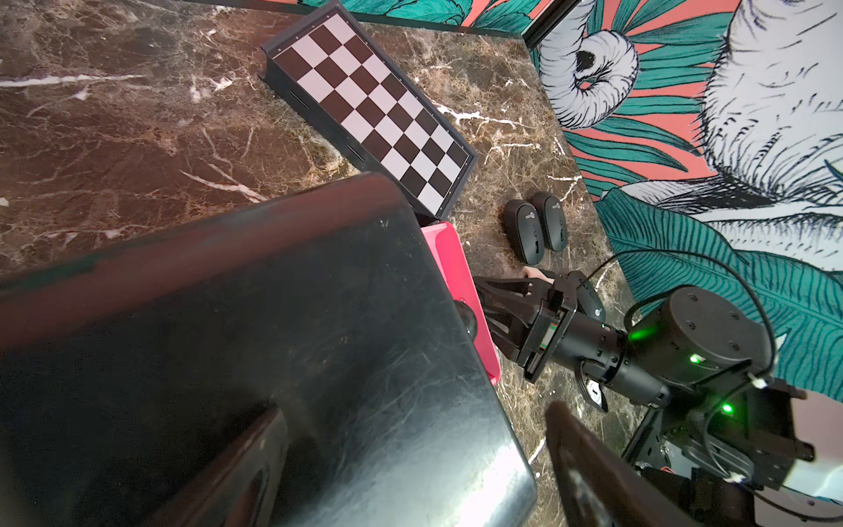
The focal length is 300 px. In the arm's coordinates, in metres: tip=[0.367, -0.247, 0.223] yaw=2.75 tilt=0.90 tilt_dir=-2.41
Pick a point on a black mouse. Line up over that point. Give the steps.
Black mouse: at (522, 225)
Spot straight below the gripper: (384, 411)
Gap right in the picture ≈ 0.274 m
Gap up in the picture ≈ 0.189 m
Picture right, in the arm's axes = (cos(yaw), sin(yaw)) = (cos(2.75), sin(2.75)) = (-0.924, 0.382)
Picture up, in the arm's axes = (-sin(yaw), cos(yaw)) = (-0.382, -0.924)
Move = gap right × picture right + gap up × picture up = 0.274 × (-0.924, 0.382) + 0.189 × (-0.382, -0.924) = (-0.325, -0.070) m
Target = tip + move = (0.367, -0.247) + (-0.325, -0.070) = (0.042, -0.317) m
Length of the move = √((-0.325)² + (-0.070)²) = 0.332 m
Lined up to begin with (within 0.02 m)? 0.332 ≥ 0.02, so no
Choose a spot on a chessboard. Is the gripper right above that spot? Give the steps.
Chessboard: at (352, 84)
Spot straight below the gripper: (384, 411)
Gap right in the picture ≈ 0.012 m (as if seen from straight overhead; perspective puts the point's pixel left of the landing spot)
Gap up in the picture ≈ 0.290 m
Picture right, in the arm's axes = (cos(yaw), sin(yaw)) = (cos(2.75), sin(2.75)) = (-0.924, 0.382)
Picture up, in the arm's axes = (-sin(yaw), cos(yaw)) = (-0.382, -0.924)
Move = gap right × picture right + gap up × picture up = 0.012 × (-0.924, 0.382) + 0.290 × (-0.382, -0.924) = (-0.122, -0.263) m
Target = tip + move = (0.367, -0.247) + (-0.122, -0.263) = (0.245, -0.510) m
Length of the move = √((-0.122)² + (-0.263)²) = 0.290 m
Lined up (within 0.02 m)? 0.290 ≥ 0.02, so no
